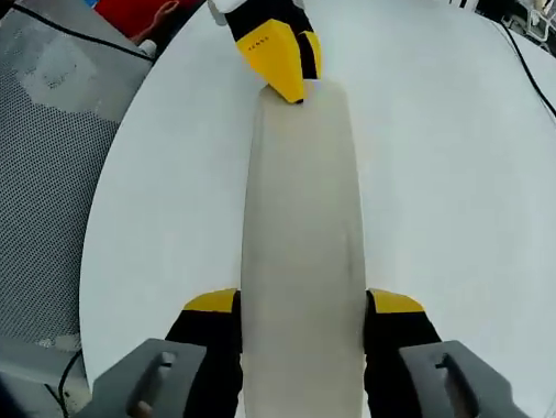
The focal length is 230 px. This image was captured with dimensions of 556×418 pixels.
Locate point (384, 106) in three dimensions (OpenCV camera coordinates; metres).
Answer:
(0.087, -0.085, 0.165)

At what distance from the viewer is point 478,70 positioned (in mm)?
160

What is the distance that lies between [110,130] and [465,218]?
0.38 meters

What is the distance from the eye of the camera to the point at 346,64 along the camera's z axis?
0.605 feet

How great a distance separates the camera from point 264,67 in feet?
0.36

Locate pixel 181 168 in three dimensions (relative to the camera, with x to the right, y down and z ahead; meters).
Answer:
(-0.081, -0.032, 0.180)

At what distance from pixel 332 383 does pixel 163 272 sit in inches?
5.44

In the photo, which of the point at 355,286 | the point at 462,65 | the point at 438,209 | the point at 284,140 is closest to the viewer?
the point at 355,286

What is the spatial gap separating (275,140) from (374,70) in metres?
0.14

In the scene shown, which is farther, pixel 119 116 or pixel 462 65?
pixel 119 116

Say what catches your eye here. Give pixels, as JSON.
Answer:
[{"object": "mesh chair", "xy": [22, 174]}]

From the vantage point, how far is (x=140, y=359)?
52mm

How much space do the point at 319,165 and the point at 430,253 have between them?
9.8 cm

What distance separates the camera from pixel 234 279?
148 mm

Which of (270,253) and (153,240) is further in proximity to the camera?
(153,240)

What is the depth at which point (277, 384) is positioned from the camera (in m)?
0.08

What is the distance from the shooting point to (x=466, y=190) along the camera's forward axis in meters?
0.13

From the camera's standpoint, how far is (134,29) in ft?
1.86
